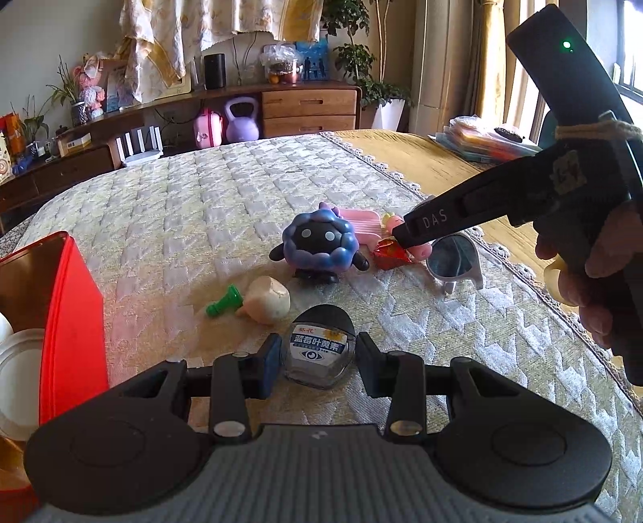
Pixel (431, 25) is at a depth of 1176 millimeters.
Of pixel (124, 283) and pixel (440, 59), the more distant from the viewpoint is pixel (440, 59).
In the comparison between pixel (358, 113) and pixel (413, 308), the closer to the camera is pixel (413, 308).
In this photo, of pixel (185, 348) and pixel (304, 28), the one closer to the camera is pixel (185, 348).
